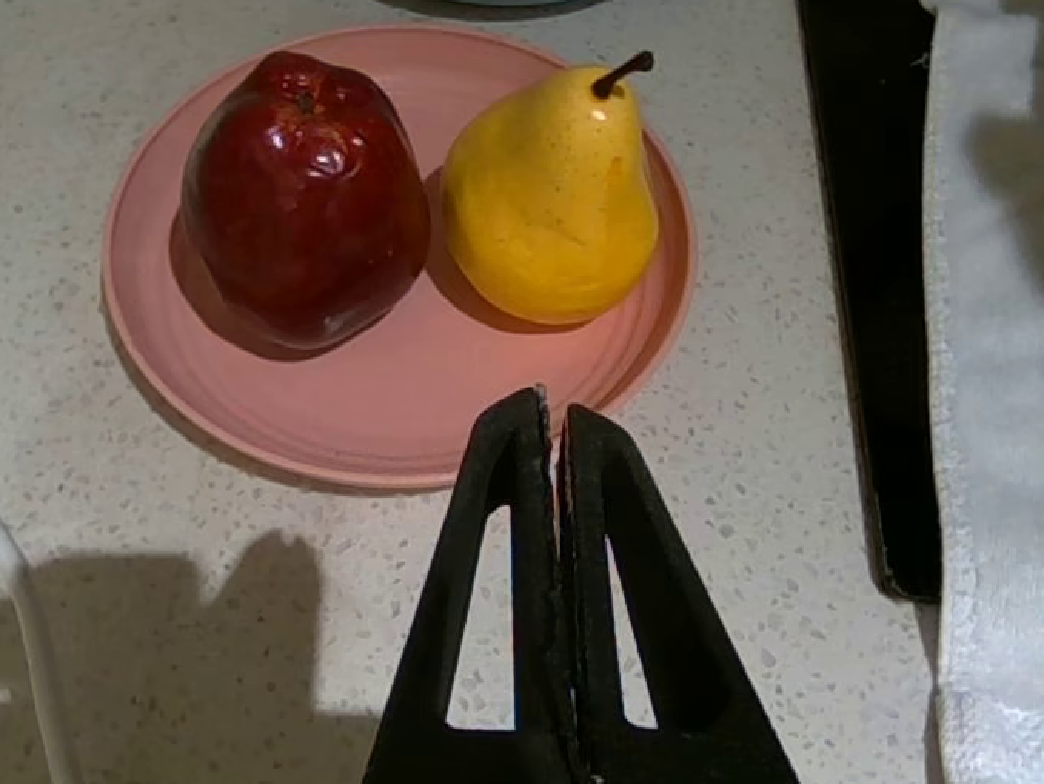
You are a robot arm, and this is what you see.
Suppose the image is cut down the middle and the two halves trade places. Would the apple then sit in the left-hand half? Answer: no
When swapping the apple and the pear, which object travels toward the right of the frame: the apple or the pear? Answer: the apple
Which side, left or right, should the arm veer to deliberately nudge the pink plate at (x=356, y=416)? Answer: left
